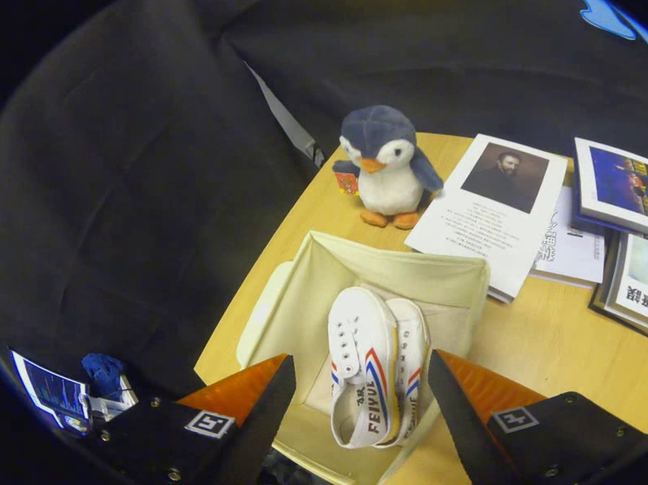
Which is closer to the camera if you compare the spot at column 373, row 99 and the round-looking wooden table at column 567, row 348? It looks like the round-looking wooden table at column 567, row 348 is nearer.
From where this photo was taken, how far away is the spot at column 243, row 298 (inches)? 18.7 inches or so.
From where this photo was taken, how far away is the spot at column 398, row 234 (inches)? Looks like 15.5 inches.
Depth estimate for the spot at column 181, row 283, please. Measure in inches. 32.9 inches.
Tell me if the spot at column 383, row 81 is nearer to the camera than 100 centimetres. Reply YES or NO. YES.
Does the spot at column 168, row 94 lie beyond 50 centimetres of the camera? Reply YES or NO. YES.
